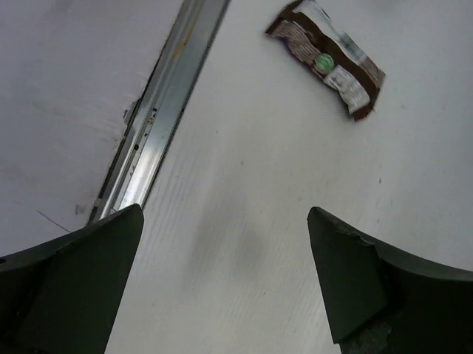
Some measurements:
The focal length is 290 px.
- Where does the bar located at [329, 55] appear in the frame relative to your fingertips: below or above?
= above
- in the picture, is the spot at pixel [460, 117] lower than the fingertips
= no
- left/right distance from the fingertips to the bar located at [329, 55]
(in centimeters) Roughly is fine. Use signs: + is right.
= +9
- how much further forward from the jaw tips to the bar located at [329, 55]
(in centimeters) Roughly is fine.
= 18
